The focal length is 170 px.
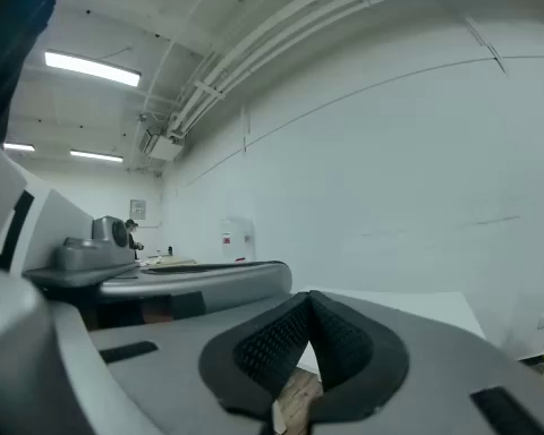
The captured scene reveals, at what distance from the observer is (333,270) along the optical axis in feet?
3.919

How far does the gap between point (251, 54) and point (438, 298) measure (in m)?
2.266

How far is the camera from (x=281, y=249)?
157.5 centimetres

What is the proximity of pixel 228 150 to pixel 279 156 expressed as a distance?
1.016 meters

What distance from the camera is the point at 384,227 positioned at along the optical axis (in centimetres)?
93.3

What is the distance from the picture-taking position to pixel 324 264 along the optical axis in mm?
1253

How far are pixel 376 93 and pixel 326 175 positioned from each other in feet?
2.403

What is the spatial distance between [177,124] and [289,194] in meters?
2.177

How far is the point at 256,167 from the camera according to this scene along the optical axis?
182.5 cm

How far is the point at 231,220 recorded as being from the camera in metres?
1.781

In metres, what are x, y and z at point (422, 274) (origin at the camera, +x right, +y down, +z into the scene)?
(0.872, 0.365, 0.755)

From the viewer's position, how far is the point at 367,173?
1.003 m

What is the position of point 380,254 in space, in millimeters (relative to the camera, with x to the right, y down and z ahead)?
(687, 251, 954)

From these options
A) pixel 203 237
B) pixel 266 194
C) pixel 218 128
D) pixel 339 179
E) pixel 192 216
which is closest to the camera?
pixel 339 179

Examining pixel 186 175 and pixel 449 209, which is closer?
pixel 449 209

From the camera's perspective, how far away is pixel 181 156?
3.794 metres

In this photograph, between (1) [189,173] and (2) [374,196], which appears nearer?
(2) [374,196]

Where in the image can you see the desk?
[419,313]
